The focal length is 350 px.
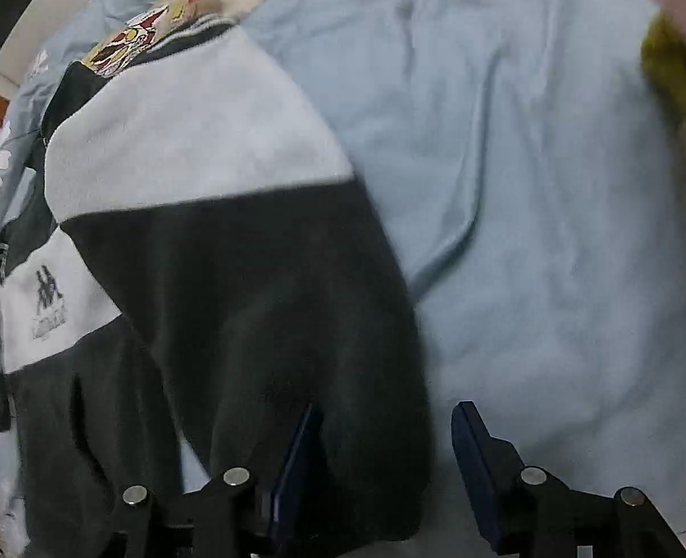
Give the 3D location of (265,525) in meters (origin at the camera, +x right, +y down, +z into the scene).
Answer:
(-0.018, 0.052, 0.060)

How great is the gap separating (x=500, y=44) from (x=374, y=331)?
5.96 inches

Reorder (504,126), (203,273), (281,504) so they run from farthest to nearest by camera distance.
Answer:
(203,273)
(504,126)
(281,504)

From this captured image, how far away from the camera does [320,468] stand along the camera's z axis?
0.334ft

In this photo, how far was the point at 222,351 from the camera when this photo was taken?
0.436 ft

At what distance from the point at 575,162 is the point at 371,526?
15.5 cm

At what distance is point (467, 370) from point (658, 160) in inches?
4.94

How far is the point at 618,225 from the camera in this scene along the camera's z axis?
101 millimetres

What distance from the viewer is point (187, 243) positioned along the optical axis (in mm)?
152

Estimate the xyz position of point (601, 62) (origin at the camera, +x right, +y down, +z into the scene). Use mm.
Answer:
(121, -114, 112)

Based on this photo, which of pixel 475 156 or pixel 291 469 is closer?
pixel 291 469

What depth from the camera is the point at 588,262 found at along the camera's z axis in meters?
0.104

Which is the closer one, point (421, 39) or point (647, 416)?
point (647, 416)

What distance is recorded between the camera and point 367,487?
0.323 ft

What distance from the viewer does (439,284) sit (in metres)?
0.121

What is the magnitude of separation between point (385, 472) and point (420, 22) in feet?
0.703

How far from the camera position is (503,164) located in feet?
0.399

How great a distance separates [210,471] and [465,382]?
107 mm

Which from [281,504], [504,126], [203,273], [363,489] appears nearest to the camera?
[281,504]

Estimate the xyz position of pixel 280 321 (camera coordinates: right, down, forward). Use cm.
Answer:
(-2.3, 1.5, 12.5)

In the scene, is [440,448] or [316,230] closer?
[440,448]

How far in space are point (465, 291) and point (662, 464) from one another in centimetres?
10.0

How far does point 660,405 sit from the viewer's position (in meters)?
0.078
